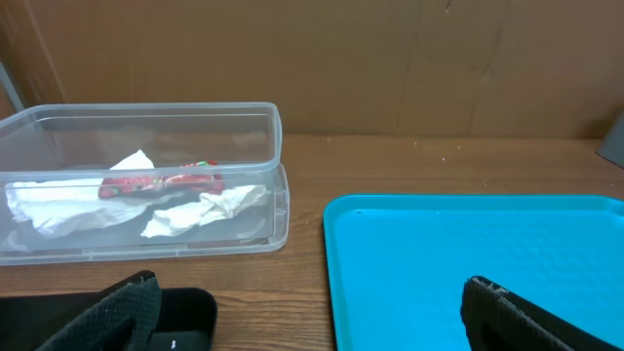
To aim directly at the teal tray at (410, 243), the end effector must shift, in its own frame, down.
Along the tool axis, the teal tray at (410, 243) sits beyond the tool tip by 21.3 centimeters.
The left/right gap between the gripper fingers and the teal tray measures 10.8 centimeters right.
